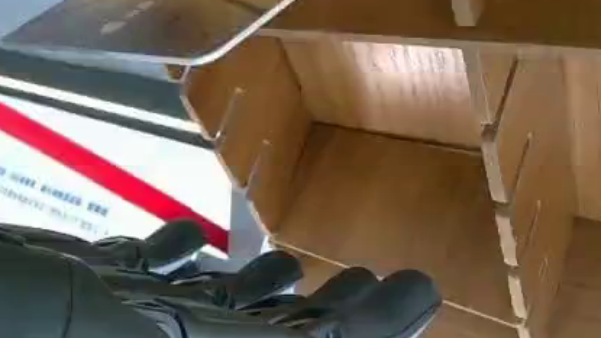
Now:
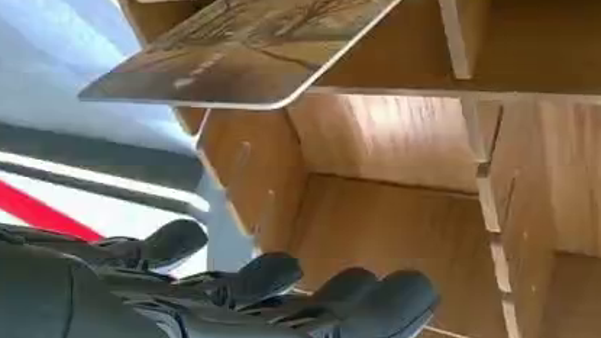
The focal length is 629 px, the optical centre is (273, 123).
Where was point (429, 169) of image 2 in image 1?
[439, 122]
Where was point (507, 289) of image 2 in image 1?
[514, 263]
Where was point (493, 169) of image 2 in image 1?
[500, 132]
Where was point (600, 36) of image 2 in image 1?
out of view
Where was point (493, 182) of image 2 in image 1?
[500, 147]
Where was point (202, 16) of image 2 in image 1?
out of view
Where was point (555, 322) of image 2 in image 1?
[569, 295]
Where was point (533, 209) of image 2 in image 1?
[550, 174]
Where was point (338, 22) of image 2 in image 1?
out of view
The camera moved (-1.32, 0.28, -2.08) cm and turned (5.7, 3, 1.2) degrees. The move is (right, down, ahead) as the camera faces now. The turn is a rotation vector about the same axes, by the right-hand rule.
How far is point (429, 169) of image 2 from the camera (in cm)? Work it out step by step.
Match in image 1: (439, 122)
Lens distortion: small
Corrected for the turn = (439, 122) rotated by (-5.7, -3, -1.2) degrees = (405, 181)
Disparity in x = 405 - 429 = -24 px
Pixels from centre = 405 - 273 = 132 px
Depth = (focal length * move right - pixels from centre * move ahead) / disparity = (629 * (-1.32) - 132 * (-2.08)) / (-24) = (-830.28 - (-274.56)) / (-24) = -555.72 / (-24) = 23.2 cm
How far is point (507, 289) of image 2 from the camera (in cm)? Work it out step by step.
Match in image 1: (514, 263)
Lens distortion: small
Corrected for the turn = (514, 263) rotated by (-5.7, -3, -1.2) degrees = (486, 322)
Disparity in y = 322 - 289 = 33 px
Pixels from centre = 322 - 123 = 199 px
Depth = (focal length * move down - pixels from centre * move ahead) / disparity = (629 * 0.28 - 199 * (-2.08)) / 33 = (176.12 - (-413.92)) / 33 = 590.04 / 33 = 17.9 cm
